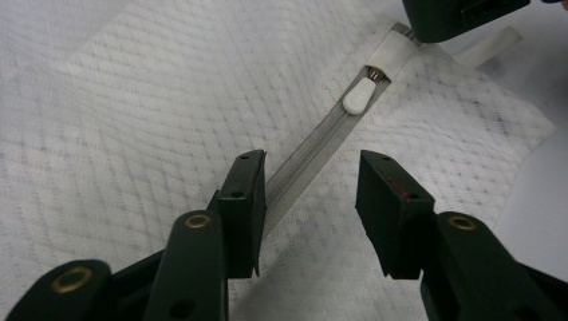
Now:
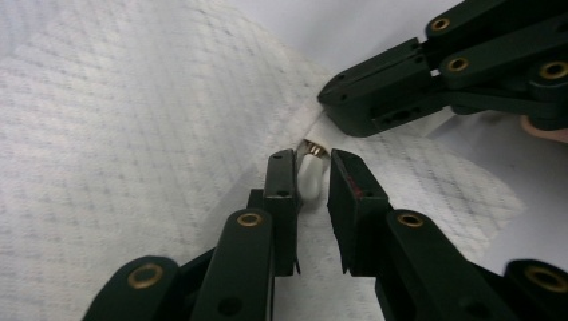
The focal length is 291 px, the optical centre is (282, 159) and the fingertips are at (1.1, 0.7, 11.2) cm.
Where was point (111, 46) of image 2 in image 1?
out of view
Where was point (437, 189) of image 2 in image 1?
[477, 112]
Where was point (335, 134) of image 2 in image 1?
[399, 55]
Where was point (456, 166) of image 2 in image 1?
[495, 93]
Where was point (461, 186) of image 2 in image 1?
[500, 109]
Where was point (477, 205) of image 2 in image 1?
[512, 125]
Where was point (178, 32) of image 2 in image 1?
out of view
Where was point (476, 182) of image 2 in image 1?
[514, 106]
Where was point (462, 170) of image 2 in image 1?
[501, 97]
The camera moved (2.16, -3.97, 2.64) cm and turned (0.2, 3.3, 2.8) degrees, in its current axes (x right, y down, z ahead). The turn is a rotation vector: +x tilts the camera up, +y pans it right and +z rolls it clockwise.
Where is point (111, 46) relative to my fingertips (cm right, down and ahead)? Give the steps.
In image 1: out of view, so can't triangulate
Depth ~ 12.1 cm
Right of the camera = (x - centre x) * depth / focal length = (111 - 282) * 12.1 / 291 = -7.1 cm
Down from the camera = (y - centre y) * depth / focal length = (46 - 159) * 12.1 / 291 = -4.7 cm
From the fingertips = (right, down, depth) - fingertips = (-7.1, -4.7, 12.1) - (1.1, 0.7, 11.2) = (-8.2, -5.4, 0.9) cm
Is that point where the fingertips would close? no
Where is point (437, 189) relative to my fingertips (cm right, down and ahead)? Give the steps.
In image 1: (477, 112)
Lens distortion: small
Corrected for the turn = (477, 112) rotated by (-0.2, -3.3, -2.8) degrees = (451, 106)
Parallax in y = 106 - 189 = -83 px
Pixels from centre = 106 - 159 = -53 px
Depth = (focal length * move down - pixels from centre * move ahead) / parallax = (291 * (-3.97) - (-53) * 2.64) / (-83) = (-1155.27 - (-139.92)) / (-83) = -1015.35 / (-83) = 12.2 cm
Right of the camera = (x - centre x) * depth / focal length = (437 - 282) * 12.2 / 291 = 6.5 cm
Down from the camera = (y - centre y) * depth / focal length = (189 - 159) * 12.2 / 291 = 1.3 cm
From the fingertips = (right, down, depth) - fingertips = (6.5, 1.3, 12.2) - (1.1, 0.7, 11.2) = (5.4, 0.6, 1.0) cm
Is that point where the fingertips would close? no
